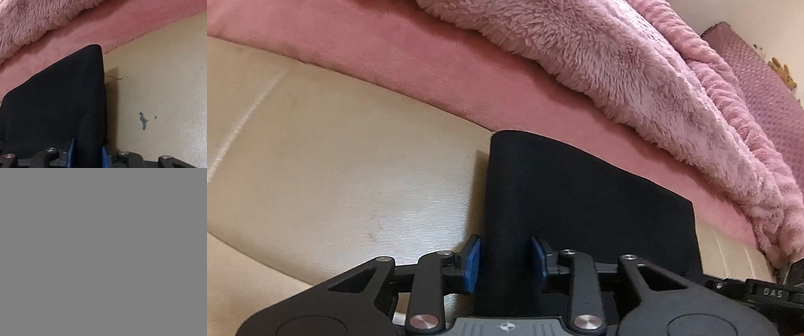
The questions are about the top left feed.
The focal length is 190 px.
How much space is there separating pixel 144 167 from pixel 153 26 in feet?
0.518

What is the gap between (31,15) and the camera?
0.868ft

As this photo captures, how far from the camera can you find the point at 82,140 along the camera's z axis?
137 mm

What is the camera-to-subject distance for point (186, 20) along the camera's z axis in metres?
0.175

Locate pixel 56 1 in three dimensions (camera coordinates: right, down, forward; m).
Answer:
(-0.062, -0.113, 0.240)

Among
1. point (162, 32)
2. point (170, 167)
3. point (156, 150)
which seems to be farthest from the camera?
point (162, 32)

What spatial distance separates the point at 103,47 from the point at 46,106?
0.333 feet

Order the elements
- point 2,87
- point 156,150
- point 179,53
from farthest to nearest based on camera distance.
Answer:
point 2,87 → point 179,53 → point 156,150

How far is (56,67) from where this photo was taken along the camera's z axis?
19.3cm

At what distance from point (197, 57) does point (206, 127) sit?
0.061 m

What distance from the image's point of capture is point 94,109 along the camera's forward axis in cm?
14.7

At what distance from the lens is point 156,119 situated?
0.150 meters

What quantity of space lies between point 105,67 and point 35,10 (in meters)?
0.140

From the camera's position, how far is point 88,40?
0.254 metres

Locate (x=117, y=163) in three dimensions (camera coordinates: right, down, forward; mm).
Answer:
(8, 41, 94)

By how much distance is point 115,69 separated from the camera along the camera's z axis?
0.208 metres

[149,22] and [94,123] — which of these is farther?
[149,22]

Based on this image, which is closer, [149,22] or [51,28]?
[149,22]

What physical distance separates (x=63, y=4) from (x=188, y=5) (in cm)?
15.5

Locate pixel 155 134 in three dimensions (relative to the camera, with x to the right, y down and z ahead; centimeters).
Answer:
(4.1, 3.9, 14.4)

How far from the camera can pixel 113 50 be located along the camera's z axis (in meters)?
0.228

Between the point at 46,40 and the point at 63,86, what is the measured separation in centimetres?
15.1

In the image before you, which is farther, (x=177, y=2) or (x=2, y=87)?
(x=2, y=87)
